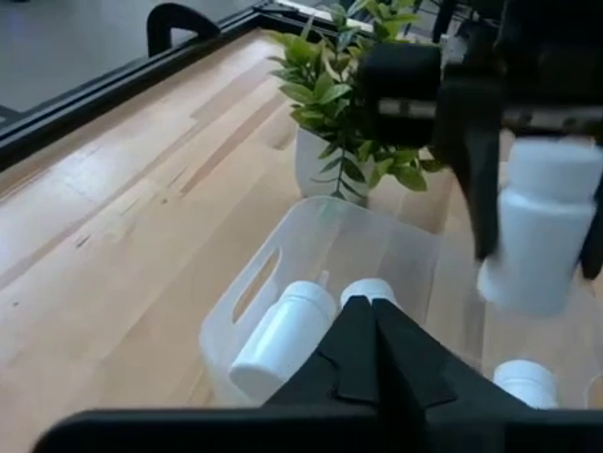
Along the gripper's axis, how far is the white cap at (525, 379) ahead of the jaws?
A) 16mm
B) 31mm
C) 111mm
D) 59mm
Answer: C)
From the wrist cam's point of view, where is the bottle at (545, 204) relative to the gripper's aim, horizontally and vertically?
A) 73mm to the right / 12mm up
B) 73mm to the left / 12mm up
Answer: A)
How far do I shift left or right to line up with the white cap at (525, 379)?
A) 98mm to the left
B) 98mm to the right
Answer: B)
